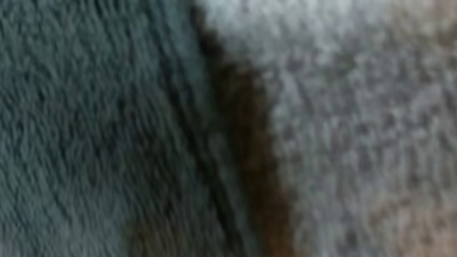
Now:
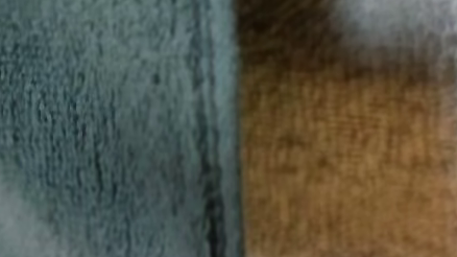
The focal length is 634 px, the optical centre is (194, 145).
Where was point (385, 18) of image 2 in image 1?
[292, 112]
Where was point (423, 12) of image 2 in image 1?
[328, 105]
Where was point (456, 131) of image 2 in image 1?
[383, 220]
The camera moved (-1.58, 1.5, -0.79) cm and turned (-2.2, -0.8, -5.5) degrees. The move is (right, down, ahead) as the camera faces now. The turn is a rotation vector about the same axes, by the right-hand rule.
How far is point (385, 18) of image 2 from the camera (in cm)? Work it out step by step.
Match in image 1: (292, 112)
Lens distortion: small
Without the rotation = (292, 112) rotated by (2.2, 0.8, 5.5) degrees = (305, 97)
Parallax in x = 305 - 385 = -80 px
Pixels from centre = 305 - 194 = 111 px
Depth = (focal length * move right - pixels from centre * move ahead) / parallax = (634 * (-1.58) - 111 * (-0.79)) / (-80) = (-1001.72 - (-87.69)) / (-80) = -914.03 / (-80) = 11.4 cm
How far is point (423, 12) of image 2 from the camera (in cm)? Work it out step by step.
Match in image 1: (328, 105)
Lens distortion: small
Without the rotation = (328, 105) rotated by (2.2, 0.8, 5.5) degrees = (342, 94)
Parallax in y = 94 - 12 = 82 px
Pixels from centre = 94 - 145 = -51 px
Depth = (focal length * move down - pixels from centre * move ahead) / parallax = (634 * 1.5 - (-51) * (-0.79)) / 82 = (951 - 40.29) / 82 = 910.71 / 82 = 11.1 cm
